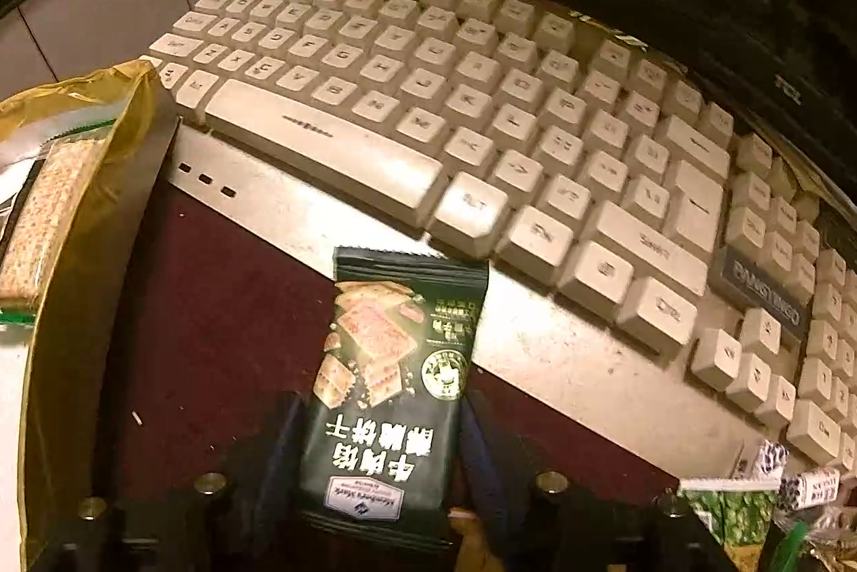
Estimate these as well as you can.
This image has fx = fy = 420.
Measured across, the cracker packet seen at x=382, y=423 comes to 4.2 cm.
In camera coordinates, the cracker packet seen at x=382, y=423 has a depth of 11.4 cm.
